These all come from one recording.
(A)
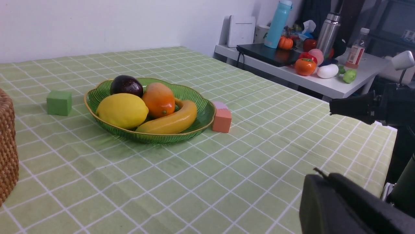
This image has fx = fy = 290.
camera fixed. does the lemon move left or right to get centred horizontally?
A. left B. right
B
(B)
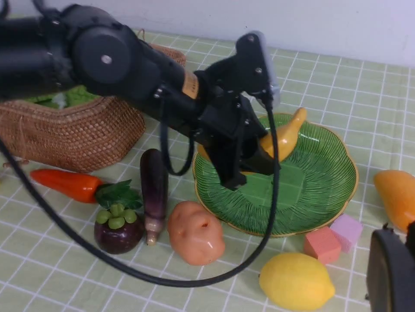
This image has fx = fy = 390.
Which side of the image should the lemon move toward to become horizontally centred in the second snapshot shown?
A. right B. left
B
